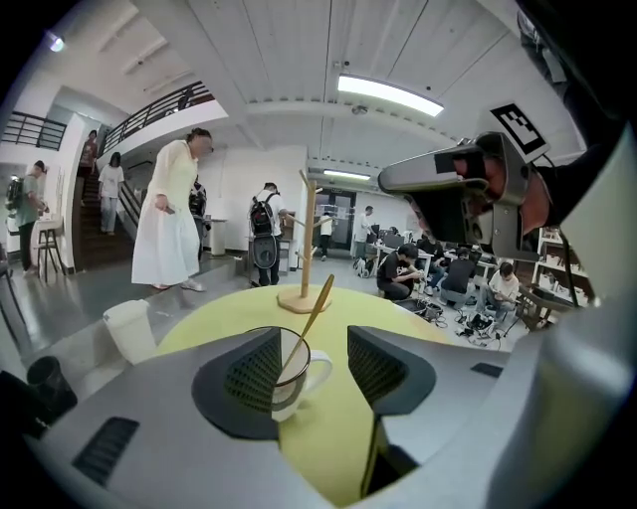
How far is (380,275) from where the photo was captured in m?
2.037

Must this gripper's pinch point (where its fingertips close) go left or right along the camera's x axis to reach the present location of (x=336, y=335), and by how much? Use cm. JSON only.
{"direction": "right", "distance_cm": 4.1}

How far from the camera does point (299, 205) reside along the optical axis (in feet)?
10.461

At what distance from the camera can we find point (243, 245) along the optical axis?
10.816 feet

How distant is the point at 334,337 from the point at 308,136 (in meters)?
3.538

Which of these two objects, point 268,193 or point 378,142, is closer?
point 268,193

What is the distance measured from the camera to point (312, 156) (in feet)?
11.546

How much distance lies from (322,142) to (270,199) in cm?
202.9

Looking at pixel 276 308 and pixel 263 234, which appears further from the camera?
pixel 263 234

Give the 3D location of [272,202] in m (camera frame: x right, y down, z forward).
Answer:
(-0.641, -0.772, 2.050)

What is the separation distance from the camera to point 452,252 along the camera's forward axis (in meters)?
3.750

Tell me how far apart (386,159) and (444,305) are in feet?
11.515

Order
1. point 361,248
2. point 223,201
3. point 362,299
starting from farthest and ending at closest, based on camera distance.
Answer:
1. point 361,248
2. point 223,201
3. point 362,299

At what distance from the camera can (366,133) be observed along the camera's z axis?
2331 millimetres

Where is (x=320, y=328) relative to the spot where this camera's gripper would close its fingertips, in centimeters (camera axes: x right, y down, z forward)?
(0.3, 13.0, 24.2)

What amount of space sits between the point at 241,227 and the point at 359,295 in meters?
3.372

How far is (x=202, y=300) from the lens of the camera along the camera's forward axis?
163.1cm

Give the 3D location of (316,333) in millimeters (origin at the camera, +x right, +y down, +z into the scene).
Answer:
(-1, 186, 333)

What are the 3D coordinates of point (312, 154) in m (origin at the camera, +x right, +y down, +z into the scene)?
(-0.117, -2.603, 3.421)

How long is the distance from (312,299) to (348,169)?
426.1cm

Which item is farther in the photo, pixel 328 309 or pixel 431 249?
pixel 431 249

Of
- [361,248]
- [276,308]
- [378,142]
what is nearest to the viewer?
[276,308]

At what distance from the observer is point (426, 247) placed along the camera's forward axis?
2.733 meters

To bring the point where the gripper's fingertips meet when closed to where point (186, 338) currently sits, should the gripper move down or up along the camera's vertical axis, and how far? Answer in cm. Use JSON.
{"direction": "down", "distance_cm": 12.2}

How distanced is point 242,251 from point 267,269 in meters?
1.445

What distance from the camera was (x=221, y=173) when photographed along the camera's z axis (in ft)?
9.735

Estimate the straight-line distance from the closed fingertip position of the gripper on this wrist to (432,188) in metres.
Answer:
0.156
